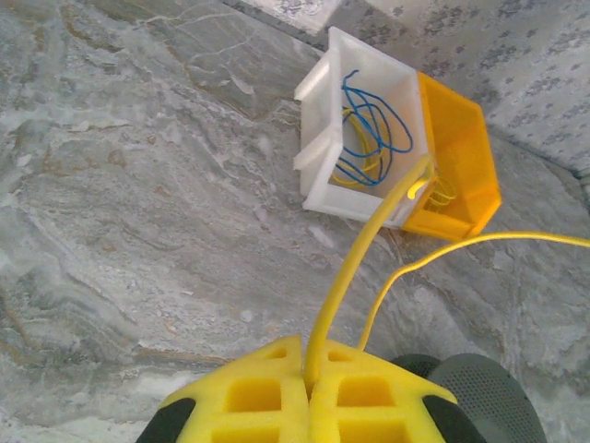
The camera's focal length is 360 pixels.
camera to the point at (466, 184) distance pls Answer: Measured from the camera, the point at (466, 184) is 46.3 cm away.
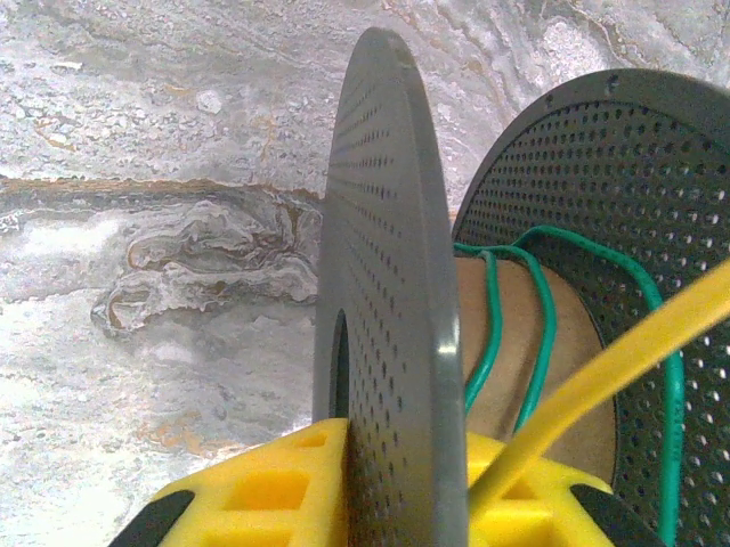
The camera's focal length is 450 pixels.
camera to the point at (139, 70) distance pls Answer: Measured from the camera, the point at (139, 70) is 18.7 cm away.
